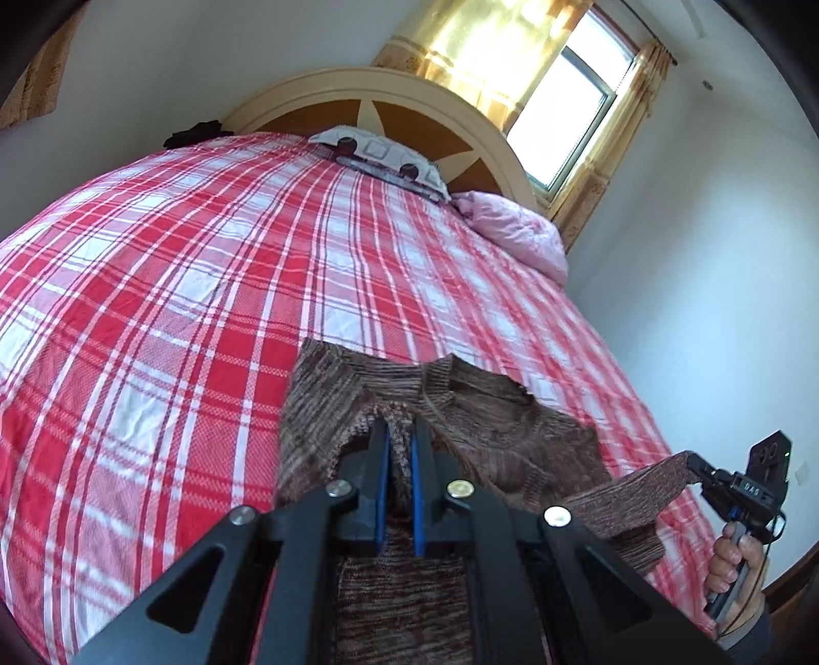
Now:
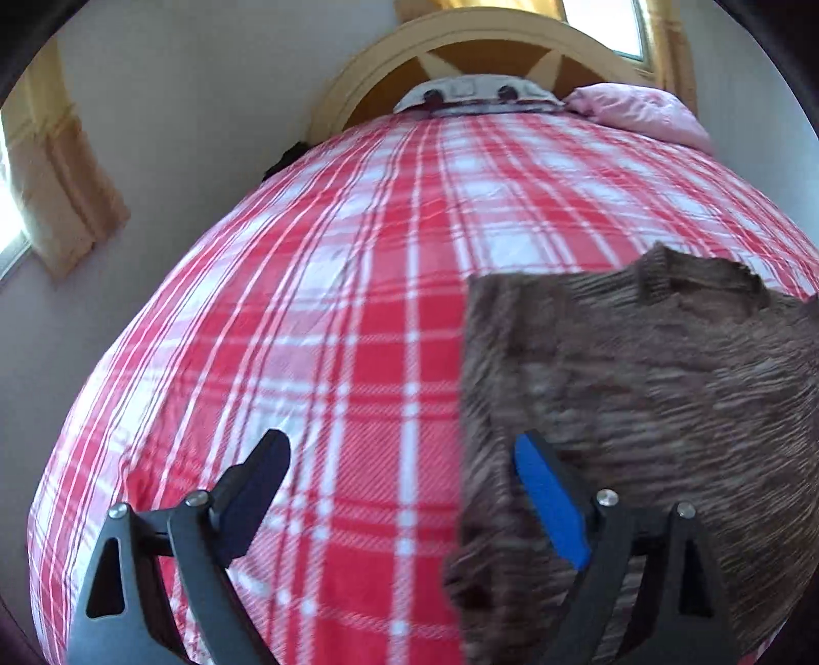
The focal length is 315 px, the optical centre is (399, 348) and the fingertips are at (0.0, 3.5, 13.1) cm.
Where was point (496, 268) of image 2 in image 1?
[326, 336]
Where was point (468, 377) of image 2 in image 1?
[289, 407]
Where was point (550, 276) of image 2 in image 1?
[361, 354]
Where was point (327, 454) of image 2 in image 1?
[182, 435]
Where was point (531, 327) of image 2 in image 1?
[338, 387]
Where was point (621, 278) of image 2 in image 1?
[412, 370]
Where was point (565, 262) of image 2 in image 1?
[376, 347]
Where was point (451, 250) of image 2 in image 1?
[298, 308]
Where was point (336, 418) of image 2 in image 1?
[191, 410]
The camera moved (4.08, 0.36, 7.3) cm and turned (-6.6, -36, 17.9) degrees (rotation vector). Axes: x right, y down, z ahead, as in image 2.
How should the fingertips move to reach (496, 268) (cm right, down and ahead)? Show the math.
Same point in image 1: (326, 336)
Lens distortion: too large to triangulate
Estimated depth ≈ 22.3 cm
Right of the camera ≈ 7.3 cm
Down from the camera ≈ -6.1 cm
Offset = (right, down, depth) − fingertips = (7.3, -6.1, 22.3) − (0.0, 3.5, 13.1) = (7.3, -9.6, 9.2) cm
Would closing now pinch that exact spot? no
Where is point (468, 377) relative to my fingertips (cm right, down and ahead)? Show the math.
Same point in image 1: (289, 407)
Lens distortion: too large to triangulate
Estimated depth ≈ 15.7 cm
Right of the camera = (x − centre x) × depth / focal length = (468 − 399) × 15.7 / 315 = 3.4 cm
Down from the camera = (y − centre y) × depth / focal length = (377 − 348) × 15.7 / 315 = 1.4 cm
Offset = (right, down, depth) − fingertips = (3.4, 1.4, 15.7) − (0.0, 3.5, 13.1) = (3.4, -2.1, 2.6) cm
Would closing now pinch that exact spot? no
